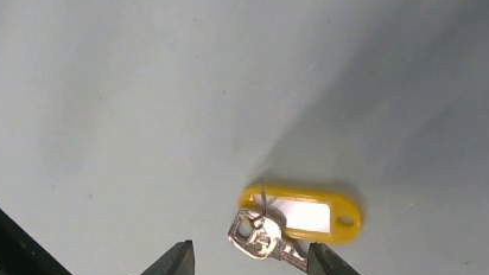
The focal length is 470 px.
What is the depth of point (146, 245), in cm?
22.3
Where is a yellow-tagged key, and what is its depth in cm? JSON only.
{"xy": [324, 217], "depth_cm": 17.5}
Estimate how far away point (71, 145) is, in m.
0.213
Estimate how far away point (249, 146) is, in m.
0.177
